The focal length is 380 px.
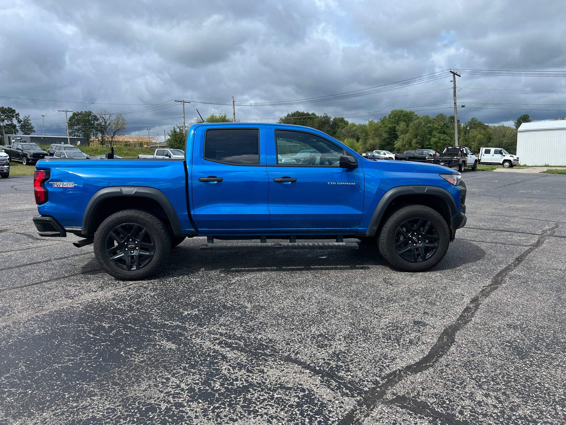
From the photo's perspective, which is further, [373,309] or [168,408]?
[373,309]

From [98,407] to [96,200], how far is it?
271cm

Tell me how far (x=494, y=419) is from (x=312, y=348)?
130cm

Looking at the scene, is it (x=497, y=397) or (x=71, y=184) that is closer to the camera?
(x=497, y=397)

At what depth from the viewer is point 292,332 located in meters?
3.34

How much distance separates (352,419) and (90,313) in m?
2.76

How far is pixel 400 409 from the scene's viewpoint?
7.65 ft

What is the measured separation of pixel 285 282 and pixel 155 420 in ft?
8.21

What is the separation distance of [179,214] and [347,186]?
2097 mm

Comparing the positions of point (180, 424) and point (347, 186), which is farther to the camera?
point (347, 186)

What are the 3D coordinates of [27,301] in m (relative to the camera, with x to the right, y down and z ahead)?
(-2.72, 0.95, 4.06)

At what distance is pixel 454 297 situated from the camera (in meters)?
4.11

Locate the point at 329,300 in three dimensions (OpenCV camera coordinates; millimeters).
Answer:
(496, 933, 4035)

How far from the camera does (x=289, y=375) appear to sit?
271cm

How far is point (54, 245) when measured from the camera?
6672 millimetres

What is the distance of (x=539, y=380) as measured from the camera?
261 cm

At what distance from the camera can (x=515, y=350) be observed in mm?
3004

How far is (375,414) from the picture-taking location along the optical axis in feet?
7.53

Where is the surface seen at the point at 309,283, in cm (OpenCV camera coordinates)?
(32, 85, 457)

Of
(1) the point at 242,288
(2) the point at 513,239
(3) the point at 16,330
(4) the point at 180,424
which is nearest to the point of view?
(4) the point at 180,424

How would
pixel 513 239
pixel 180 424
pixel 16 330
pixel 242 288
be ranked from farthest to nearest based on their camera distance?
pixel 513 239, pixel 242 288, pixel 16 330, pixel 180 424

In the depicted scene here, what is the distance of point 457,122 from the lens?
133 feet

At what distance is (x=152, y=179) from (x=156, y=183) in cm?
7
